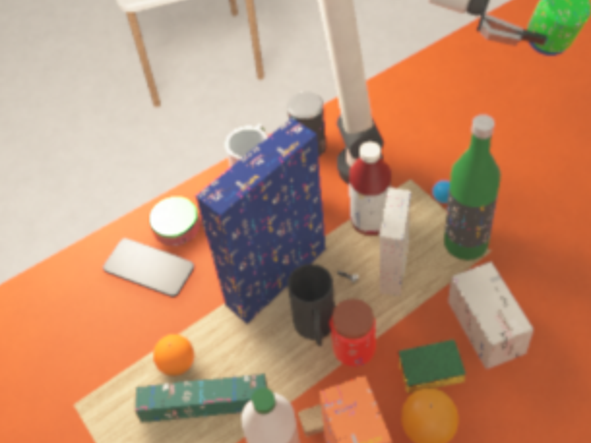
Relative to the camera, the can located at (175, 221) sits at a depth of 4.6 feet.
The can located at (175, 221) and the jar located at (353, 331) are 1.3 feet apart.
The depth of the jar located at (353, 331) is 3.9 feet.
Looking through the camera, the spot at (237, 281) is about 4.0 feet away.
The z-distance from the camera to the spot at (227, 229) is 3.7 feet.
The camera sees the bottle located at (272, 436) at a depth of 3.5 feet.
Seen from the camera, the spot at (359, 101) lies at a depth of 4.3 feet.
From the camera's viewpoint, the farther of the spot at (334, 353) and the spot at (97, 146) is the spot at (97, 146).
